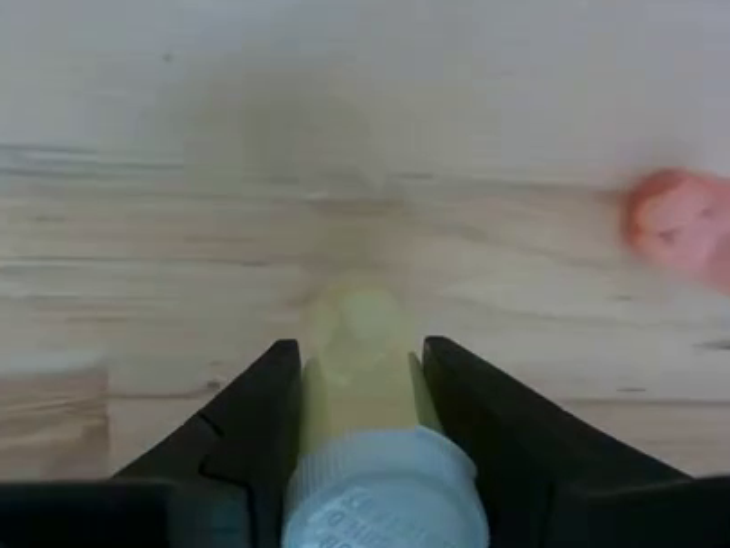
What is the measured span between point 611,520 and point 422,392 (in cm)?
4.0

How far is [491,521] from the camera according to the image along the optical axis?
0.075 m

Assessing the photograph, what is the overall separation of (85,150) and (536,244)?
0.326 ft

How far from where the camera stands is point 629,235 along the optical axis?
0.141 metres

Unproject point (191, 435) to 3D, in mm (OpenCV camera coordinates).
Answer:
(-20, 19, 67)

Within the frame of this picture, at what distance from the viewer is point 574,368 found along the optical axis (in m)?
0.150

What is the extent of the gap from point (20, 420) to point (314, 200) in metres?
0.082

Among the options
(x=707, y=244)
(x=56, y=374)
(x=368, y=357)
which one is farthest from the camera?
(x=707, y=244)

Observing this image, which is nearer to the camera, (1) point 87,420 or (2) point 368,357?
(2) point 368,357

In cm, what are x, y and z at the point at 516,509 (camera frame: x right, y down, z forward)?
(1.7, 2.7, 6.8)

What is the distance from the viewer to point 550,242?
138mm

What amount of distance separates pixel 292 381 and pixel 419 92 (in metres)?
0.067

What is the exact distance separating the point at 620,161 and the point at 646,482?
0.093 m

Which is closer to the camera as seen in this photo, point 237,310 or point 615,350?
point 237,310

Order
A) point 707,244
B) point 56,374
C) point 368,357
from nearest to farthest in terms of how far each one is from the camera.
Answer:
point 368,357 < point 56,374 < point 707,244

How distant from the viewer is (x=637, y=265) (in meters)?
0.145

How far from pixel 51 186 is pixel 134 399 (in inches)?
1.97

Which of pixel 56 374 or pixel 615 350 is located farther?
pixel 615 350

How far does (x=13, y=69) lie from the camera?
10.3 centimetres

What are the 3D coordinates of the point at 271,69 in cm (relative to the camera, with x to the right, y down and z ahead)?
(-1.9, -4.0, 11.3)

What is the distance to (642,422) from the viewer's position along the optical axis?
0.523ft

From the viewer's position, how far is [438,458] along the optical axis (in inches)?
2.82

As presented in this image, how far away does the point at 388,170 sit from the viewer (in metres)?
0.125
